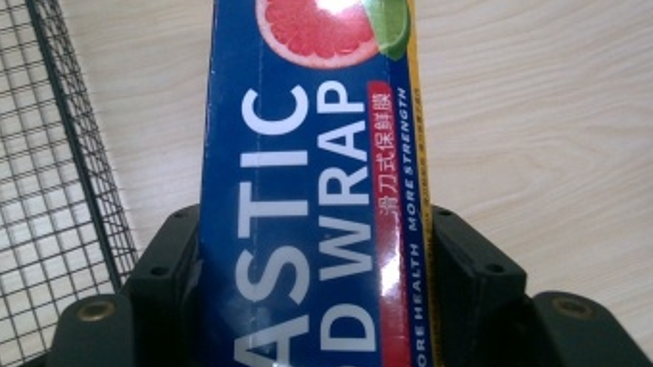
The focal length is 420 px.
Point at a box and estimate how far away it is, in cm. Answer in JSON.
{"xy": [315, 337], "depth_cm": 7.9}
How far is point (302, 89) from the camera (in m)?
0.093
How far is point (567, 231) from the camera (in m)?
0.289
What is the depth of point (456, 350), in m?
0.079
